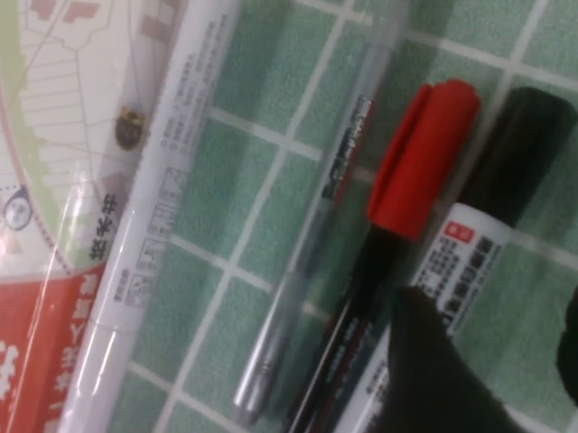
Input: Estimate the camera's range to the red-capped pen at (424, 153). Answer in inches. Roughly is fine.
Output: The depth of the red-capped pen at (424, 153) is 5 inches.
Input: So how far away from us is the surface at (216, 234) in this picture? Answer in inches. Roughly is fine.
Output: From the lens, the surface at (216, 234) is about 6 inches away.
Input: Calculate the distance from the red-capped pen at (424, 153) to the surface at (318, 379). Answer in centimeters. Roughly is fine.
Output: The surface at (318, 379) lies at a distance from the red-capped pen at (424, 153) of about 6 centimeters.
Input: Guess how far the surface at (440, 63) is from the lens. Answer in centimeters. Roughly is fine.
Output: The surface at (440, 63) appears at a camera distance of 15 centimeters.
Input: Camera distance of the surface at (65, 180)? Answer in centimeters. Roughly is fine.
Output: The surface at (65, 180) sits 16 centimeters from the camera.
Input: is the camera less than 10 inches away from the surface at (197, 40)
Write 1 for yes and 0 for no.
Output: 1
